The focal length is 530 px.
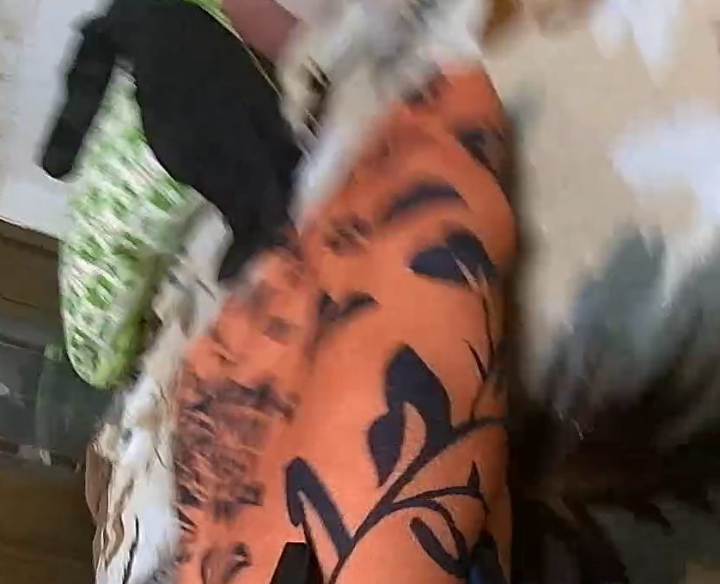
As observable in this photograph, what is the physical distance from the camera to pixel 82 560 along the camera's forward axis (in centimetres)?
92.1

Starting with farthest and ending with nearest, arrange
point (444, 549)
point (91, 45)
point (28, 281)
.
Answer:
point (28, 281), point (91, 45), point (444, 549)

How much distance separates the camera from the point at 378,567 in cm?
9.7

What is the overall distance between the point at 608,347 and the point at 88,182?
0.617 meters

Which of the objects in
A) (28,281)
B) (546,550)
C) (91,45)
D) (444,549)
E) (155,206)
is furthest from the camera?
(28,281)

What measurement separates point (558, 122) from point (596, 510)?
0.161 m

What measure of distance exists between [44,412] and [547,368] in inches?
47.20

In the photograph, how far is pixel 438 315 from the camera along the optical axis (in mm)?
137

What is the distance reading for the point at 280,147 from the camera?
18.58 inches

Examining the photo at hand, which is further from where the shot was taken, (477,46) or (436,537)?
(477,46)

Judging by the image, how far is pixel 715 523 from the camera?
9.8 centimetres

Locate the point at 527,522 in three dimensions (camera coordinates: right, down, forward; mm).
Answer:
(53, 70, 147)

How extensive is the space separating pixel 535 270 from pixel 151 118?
1.526 ft

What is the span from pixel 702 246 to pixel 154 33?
0.627m

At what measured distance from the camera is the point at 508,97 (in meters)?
0.250

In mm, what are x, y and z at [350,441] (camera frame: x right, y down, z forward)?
(-2, 35, 119)

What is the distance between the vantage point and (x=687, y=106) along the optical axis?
0.157 metres

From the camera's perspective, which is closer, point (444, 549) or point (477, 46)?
point (444, 549)

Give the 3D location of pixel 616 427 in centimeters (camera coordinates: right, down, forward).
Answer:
(7.5, 3.6, 13.6)

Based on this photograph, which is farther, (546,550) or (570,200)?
(570,200)

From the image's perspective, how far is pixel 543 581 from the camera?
0.433ft

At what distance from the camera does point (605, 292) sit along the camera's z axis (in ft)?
0.520

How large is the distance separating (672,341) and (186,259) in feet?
1.840
